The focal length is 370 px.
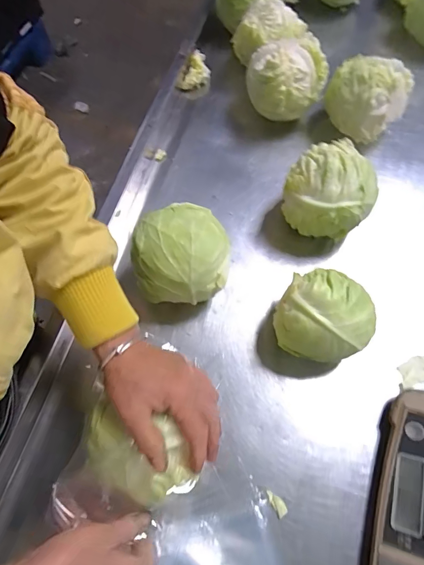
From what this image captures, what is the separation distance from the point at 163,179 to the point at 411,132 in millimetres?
407

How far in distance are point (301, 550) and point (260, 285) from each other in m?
0.305

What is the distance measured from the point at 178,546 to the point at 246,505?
81mm

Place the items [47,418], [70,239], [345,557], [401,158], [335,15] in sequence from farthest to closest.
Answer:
[335,15] → [401,158] → [47,418] → [345,557] → [70,239]

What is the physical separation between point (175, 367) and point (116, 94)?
153.0 cm

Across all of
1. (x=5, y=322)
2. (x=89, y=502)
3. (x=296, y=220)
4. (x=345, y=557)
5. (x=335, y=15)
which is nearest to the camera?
(x=5, y=322)

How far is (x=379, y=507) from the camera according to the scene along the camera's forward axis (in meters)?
0.379

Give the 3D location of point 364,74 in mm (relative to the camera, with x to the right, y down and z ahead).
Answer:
(206, -281, 502)

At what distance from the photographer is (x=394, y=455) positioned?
39.3 cm

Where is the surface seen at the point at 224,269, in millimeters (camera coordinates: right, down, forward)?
(14, -14, 418)

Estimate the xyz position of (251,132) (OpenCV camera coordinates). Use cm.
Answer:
(7.2, -27.5, 68.3)

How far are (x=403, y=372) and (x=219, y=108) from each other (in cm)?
53.9

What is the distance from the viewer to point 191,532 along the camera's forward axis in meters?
0.382

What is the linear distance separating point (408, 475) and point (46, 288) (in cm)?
40.0

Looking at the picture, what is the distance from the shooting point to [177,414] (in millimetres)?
314

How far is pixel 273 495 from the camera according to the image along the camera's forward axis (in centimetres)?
40.1

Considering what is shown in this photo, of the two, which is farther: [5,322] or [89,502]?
[89,502]

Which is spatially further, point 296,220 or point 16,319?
point 296,220

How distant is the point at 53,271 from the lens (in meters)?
0.310

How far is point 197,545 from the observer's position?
378 millimetres

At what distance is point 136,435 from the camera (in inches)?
12.07

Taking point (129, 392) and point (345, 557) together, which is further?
point (345, 557)

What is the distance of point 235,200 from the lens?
22.03 inches
